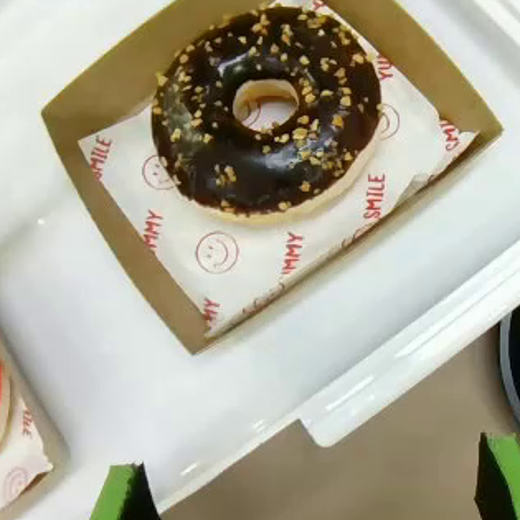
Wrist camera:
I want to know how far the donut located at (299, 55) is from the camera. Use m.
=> about 0.215 m
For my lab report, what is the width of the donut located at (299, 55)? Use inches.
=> about 3.5 in
